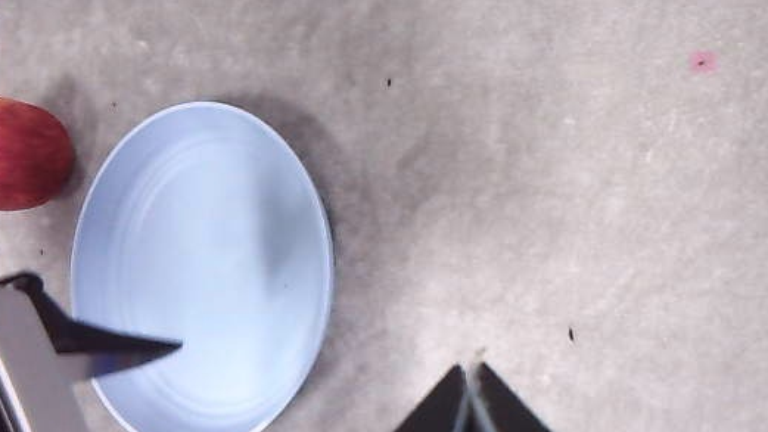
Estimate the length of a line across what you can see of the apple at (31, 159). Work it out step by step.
True size ~ 6.6 cm
Edges: (31, 105), (31, 207)
Size in the image = 207 - 105 = 102 px
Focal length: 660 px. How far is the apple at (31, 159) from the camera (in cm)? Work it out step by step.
Distance = focal length * true size / size in the image = 660 * 6.6 / 102 = 42.7 cm
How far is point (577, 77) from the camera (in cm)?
31.4
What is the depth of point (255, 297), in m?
0.39
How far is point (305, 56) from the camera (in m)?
0.38
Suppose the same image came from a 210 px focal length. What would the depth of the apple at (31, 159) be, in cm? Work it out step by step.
Distance = focal length * true size / size in the image = 210 * 6.6 / 102 = 13.6 cm
